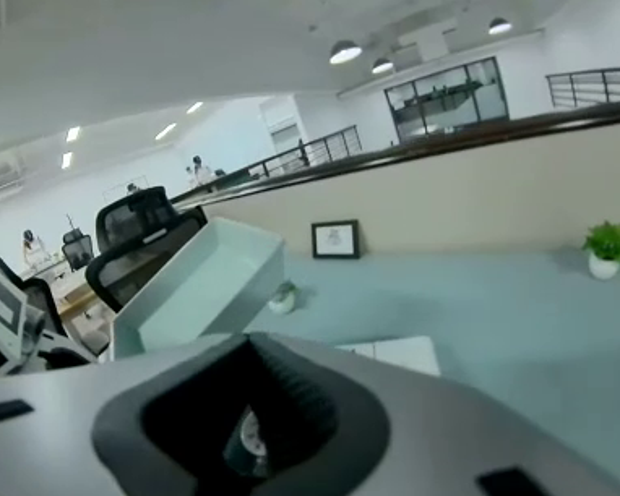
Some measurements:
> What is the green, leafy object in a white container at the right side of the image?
A potted plant
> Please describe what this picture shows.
The picture shows a tilted view of a bright, open office, with a pale green open box, a small black-framed picture and potted plants on a light blue-green surface, black mesh chairs to the left, and part of a gripper in the foreground.
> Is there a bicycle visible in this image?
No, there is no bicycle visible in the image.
> I need to know which is nearer the camera, the spot at pixel column 283, row 85 or the spot at pixel column 127, row 342. Reply in plain English.
Measured from the camera, the closer of the spot at pixel column 283, row 85 and the spot at pixel column 127, row 342 is the spot at pixel column 127, row 342.
> Which is nearer to us in this shot, the spot at pixel column 270, row 47 or the spot at pixel column 177, row 281? Reply in plain English.
Of the spot at pixel column 177, row 281 and the spot at pixel column 270, row 47, the one nearer the lens is the spot at pixel column 177, row 281.
> How much more depth does the spot at pixel column 286, row 80 have than the spot seen at column 203, row 279? Reply in plain English.
Subtracting the depth of the spot seen at column 203, row 279 from that of the spot at pixel column 286, row 80 gives 3.54 m.
